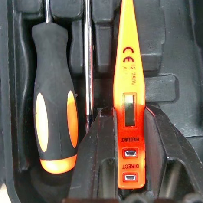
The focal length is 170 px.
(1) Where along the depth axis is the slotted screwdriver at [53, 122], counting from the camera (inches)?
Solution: 4
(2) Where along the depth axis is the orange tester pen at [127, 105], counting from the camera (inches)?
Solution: 4
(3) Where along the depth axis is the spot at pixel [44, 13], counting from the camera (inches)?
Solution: 4
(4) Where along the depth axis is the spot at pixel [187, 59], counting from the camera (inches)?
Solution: 5
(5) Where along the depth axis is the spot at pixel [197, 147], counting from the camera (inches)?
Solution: 4
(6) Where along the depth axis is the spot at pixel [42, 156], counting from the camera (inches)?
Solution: 4
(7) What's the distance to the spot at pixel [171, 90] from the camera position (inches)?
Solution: 5
